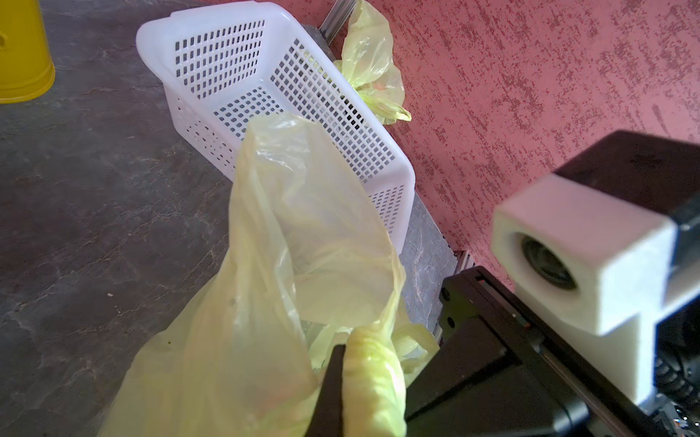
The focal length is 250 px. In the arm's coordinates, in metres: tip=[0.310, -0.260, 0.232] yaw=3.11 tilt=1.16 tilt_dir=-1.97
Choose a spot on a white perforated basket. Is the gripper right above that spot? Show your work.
White perforated basket: at (239, 64)
Where the gripper would land: (347, 355)
Offset right in the image ≈ -0.067 m
Offset up in the image ≈ 0.357 m
Image right, in the arm's axes = (cos(yaw), sin(yaw)) = (cos(3.11), sin(3.11)) = (-1.000, 0.032)
Image up, in the arm's axes = (-sin(yaw), cos(yaw)) = (-0.032, -1.000)
Move = offset right × image right + offset up × image up = -0.067 × (-1.000, 0.032) + 0.357 × (-0.032, -1.000) = (0.056, -0.359) m
Target = tip + move = (0.310, -0.260) + (0.056, -0.359) = (0.366, -0.619) m
Distance to move = √(0.056² + (-0.359)²) = 0.363 m
Lined up (within 0.02 m)? 0.363 ≥ 0.02, so no
